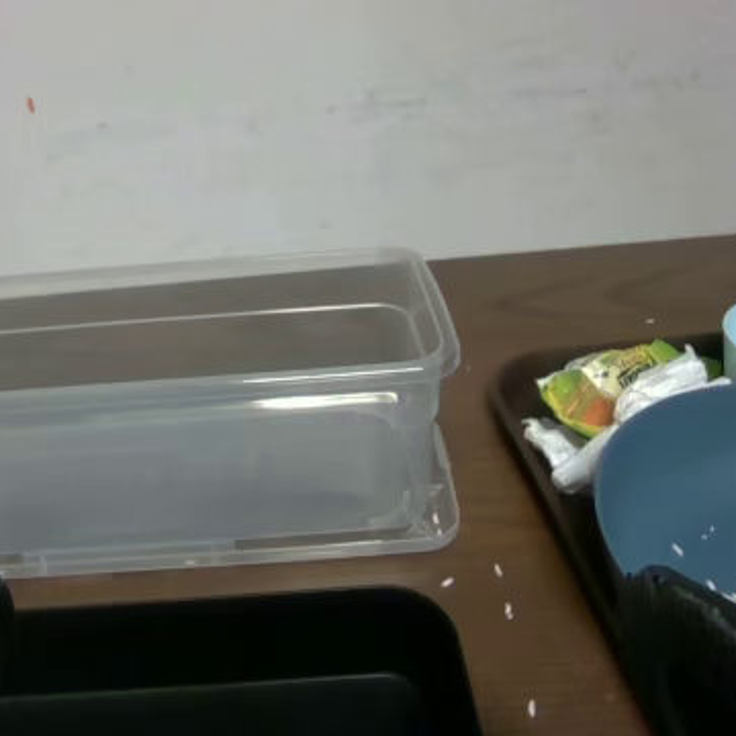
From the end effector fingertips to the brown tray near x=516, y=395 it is 340 mm.
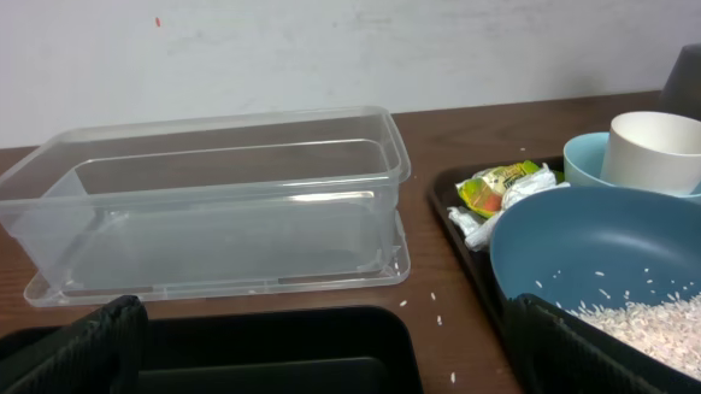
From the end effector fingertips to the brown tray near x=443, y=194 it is 337 mm.
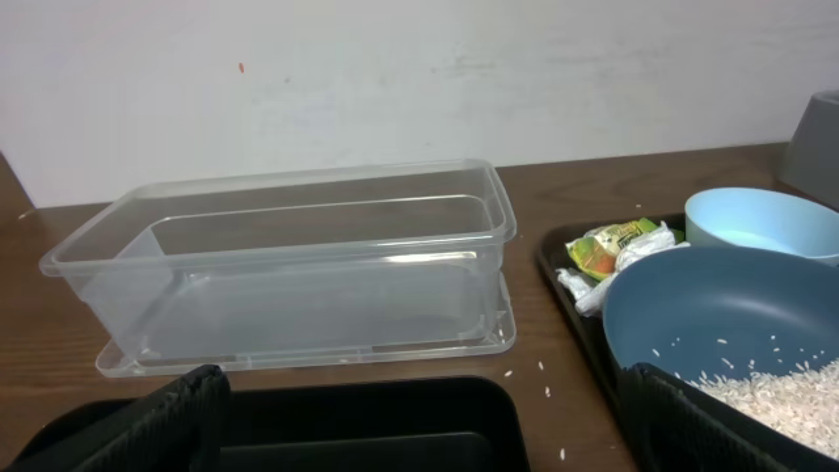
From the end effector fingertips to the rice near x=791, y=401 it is 283 mm.
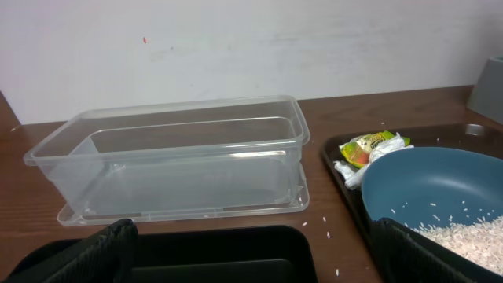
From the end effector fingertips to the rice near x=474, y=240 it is 283 mm.
